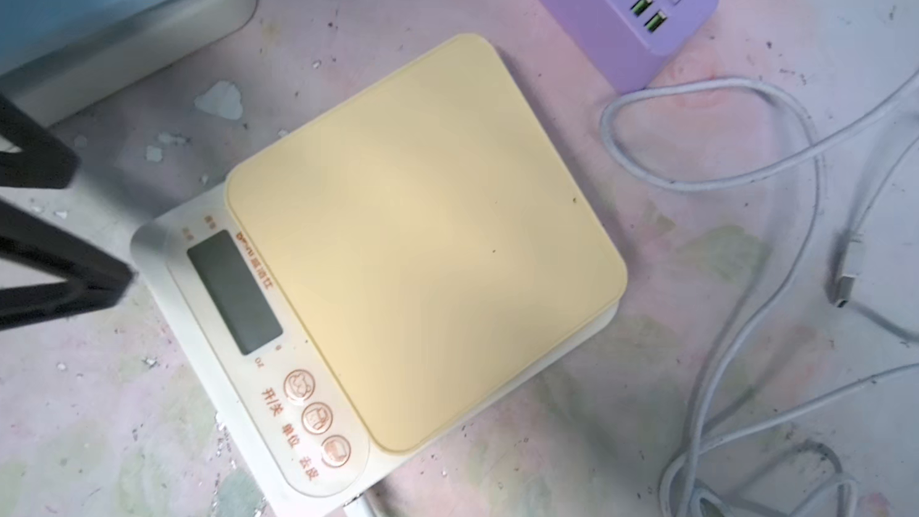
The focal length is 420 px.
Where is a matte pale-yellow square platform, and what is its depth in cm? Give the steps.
Position in the image: (423, 242)
Edges: (205, 386), (566, 167)
Apparent size = sqrt((566 - 205)**2 + (386 - 167)**2) = 422 px
Physical size ~ 17.3 cm
Depth = focal length * physical size / apparent size = 420 * 17.3 / 422 = 17.2 cm
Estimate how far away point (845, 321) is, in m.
0.229
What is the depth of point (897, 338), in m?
0.232
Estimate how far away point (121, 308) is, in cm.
18.5
